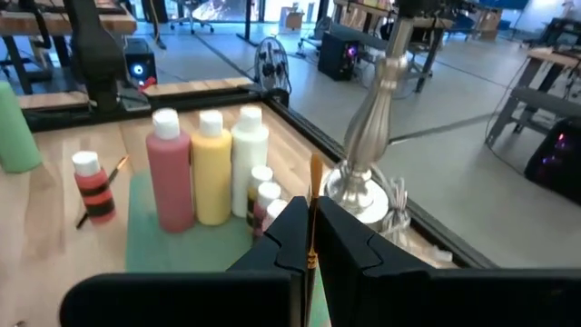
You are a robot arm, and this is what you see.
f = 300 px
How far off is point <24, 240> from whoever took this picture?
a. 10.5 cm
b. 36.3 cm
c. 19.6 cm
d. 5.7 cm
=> b.
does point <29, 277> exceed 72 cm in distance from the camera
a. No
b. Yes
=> a.
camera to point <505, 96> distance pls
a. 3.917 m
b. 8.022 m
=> a.
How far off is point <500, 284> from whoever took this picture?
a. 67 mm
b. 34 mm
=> b.
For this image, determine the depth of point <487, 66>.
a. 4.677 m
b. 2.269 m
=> a.
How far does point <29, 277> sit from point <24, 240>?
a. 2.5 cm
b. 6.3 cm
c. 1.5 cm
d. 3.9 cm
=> b.
